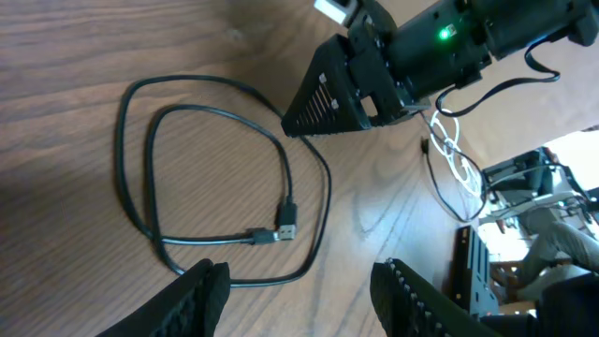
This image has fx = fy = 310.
Which is farther out, the spot at pixel 182,110 or the spot at pixel 35,101? Answer: The spot at pixel 182,110
Now determine: the spot at pixel 308,43 or the spot at pixel 90,19, which is farther from the camera? Answer: The spot at pixel 308,43
Camera distance of the spot at pixel 382,80? Answer: 0.198 meters
For my depth test, please say which of the spot at pixel 470,26 and the spot at pixel 460,233 is the farther object. Answer: The spot at pixel 460,233
Kindly provide the distance between the spot at pixel 90,19 and the spot at pixel 35,101. Answer: 0.085 meters
Say how far the spot at pixel 470,26 is from the spot at pixel 382,80. Answer: 0.061 meters
